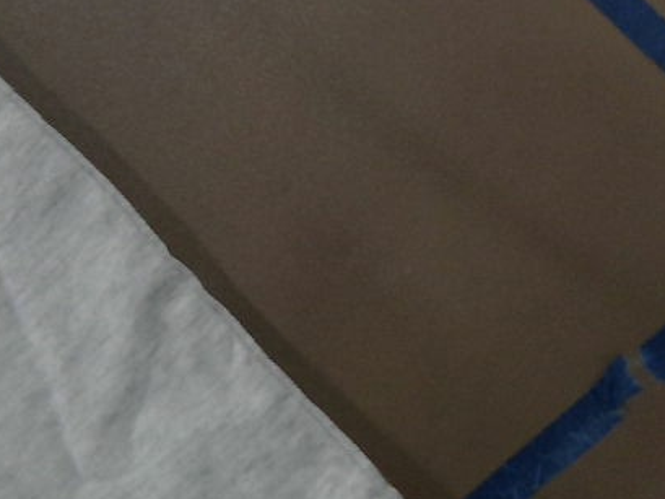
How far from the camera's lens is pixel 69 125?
209 mm

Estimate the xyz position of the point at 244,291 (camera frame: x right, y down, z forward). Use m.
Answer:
(-0.023, 0.011, 0.199)

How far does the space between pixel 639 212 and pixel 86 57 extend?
155 millimetres

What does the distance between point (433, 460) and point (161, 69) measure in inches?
5.04

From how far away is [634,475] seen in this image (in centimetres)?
18.4

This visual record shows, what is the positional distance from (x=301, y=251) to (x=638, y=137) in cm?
9.1

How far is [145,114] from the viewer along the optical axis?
0.207 meters

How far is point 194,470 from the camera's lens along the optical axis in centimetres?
18.8

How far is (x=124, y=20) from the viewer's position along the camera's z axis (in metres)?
0.212

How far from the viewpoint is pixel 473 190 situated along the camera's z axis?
19.7cm

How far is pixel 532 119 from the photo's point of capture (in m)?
0.199

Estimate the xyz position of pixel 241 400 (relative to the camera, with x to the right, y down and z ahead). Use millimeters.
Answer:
(-23, 38, 189)

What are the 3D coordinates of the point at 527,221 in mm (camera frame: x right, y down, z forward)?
(50, -7, 195)

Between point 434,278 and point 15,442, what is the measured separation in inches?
4.64

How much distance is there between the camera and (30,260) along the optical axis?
0.656 ft

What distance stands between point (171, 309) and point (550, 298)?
0.317 feet

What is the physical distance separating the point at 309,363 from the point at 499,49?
9.7cm

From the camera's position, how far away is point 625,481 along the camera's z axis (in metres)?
0.184
